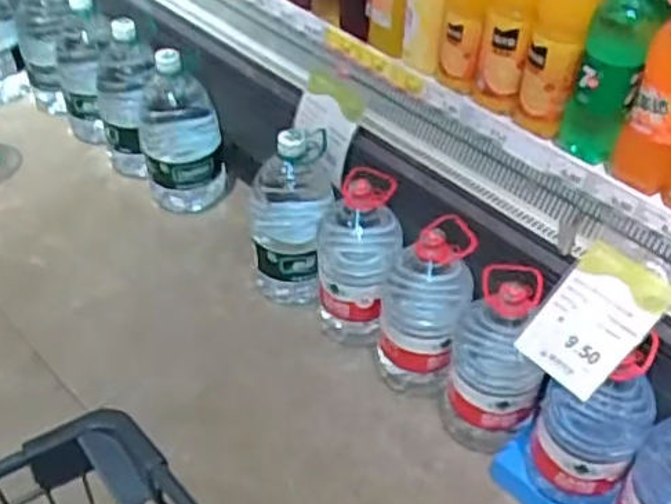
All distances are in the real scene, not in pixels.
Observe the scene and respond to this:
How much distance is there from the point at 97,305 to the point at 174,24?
711 millimetres

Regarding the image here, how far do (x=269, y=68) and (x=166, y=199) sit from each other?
0.37 meters

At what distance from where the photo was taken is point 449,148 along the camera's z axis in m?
1.38

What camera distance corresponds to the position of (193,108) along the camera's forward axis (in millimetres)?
1728

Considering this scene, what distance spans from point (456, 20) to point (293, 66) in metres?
0.42

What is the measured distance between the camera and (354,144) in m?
1.47

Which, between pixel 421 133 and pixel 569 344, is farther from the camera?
pixel 421 133

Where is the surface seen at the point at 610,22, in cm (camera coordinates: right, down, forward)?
(39.4, -32.8, 114.8)

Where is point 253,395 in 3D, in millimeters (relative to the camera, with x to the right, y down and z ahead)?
(-146, 255, 1442)

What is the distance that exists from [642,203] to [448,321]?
1.205 ft

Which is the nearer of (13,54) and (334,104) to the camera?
(334,104)

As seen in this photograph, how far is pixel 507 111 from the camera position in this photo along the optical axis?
1.40 metres

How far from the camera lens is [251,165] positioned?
1.84 m

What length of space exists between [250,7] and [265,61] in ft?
0.59

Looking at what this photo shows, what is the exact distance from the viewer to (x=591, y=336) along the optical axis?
3.565 ft

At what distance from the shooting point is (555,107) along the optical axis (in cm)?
131.6

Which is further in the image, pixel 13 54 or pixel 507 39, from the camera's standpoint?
pixel 13 54

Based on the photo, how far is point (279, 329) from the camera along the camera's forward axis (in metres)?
1.59

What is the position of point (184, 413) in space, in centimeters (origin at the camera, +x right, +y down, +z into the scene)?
(-25.0, 26.7, 134.6)

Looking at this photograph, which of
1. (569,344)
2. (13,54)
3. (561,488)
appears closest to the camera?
(569,344)

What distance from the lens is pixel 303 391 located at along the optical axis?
146.5 cm

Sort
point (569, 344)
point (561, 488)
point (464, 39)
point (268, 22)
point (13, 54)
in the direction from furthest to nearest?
point (13, 54), point (268, 22), point (464, 39), point (561, 488), point (569, 344)

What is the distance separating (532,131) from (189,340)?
0.75 meters
